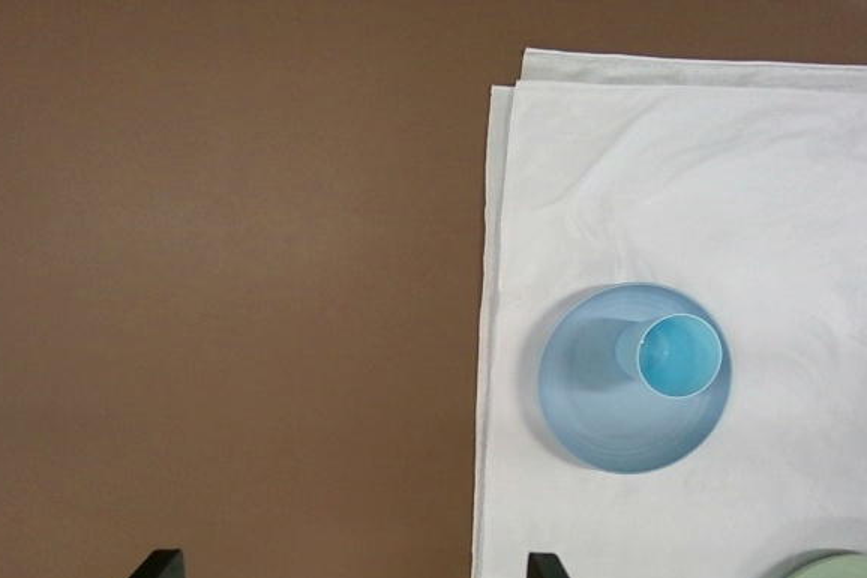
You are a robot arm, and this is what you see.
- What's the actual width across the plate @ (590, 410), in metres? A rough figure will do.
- 0.19 metres wide.
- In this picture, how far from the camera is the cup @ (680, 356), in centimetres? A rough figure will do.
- Roughly 57 centimetres from the viewpoint.
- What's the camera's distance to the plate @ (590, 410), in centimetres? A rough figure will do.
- 61 centimetres or so.
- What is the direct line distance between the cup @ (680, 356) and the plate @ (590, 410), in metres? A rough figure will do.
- Best guess: 0.10 metres.
